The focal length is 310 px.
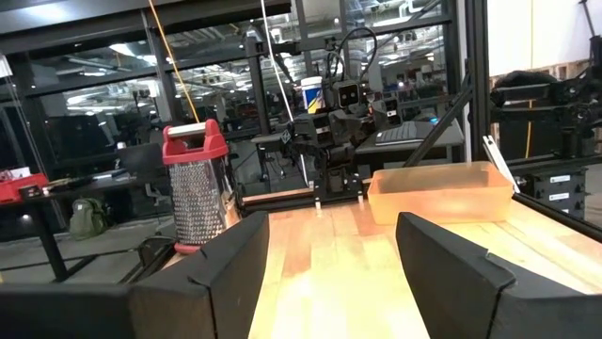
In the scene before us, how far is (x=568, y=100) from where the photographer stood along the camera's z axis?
0.716 meters

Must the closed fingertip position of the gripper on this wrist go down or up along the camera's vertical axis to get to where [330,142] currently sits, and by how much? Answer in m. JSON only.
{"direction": "up", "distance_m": 0.080}

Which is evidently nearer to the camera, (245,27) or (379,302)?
(379,302)

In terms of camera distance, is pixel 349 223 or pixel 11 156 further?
pixel 11 156

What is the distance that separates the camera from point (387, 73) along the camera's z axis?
11.449 ft

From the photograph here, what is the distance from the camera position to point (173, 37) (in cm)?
325.3

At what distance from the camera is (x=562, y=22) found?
2736 mm

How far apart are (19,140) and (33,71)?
29.86 inches

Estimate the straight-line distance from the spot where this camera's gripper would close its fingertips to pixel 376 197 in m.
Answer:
0.511

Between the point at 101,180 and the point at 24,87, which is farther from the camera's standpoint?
the point at 24,87

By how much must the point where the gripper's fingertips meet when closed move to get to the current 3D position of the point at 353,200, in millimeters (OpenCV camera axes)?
(116, 51, 672)

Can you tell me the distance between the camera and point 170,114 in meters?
3.300

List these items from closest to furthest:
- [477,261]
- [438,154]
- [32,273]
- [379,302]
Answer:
[477,261] → [379,302] → [438,154] → [32,273]

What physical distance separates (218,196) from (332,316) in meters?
0.322

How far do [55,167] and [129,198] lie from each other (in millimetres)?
838

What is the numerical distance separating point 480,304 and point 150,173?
2432mm

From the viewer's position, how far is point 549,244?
45.6 cm

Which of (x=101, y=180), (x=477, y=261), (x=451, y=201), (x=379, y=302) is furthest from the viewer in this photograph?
(x=101, y=180)

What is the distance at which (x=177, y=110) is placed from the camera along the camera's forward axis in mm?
3313

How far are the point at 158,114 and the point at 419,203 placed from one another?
3.452 meters

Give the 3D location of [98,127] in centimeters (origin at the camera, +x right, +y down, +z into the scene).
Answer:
(-229.5, -50.1, 336.9)

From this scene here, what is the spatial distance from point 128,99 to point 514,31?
3.957m

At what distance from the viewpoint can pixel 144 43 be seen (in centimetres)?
324.2

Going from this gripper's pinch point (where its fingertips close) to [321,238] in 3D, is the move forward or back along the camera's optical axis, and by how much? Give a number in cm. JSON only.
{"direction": "forward", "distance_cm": 49.5}

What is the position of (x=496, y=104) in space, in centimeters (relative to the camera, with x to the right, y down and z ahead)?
(52.1, -18.3, 81.8)

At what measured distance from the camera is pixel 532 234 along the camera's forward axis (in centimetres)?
49.0

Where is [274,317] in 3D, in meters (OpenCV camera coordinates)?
(-0.039, 0.191, 0.400)
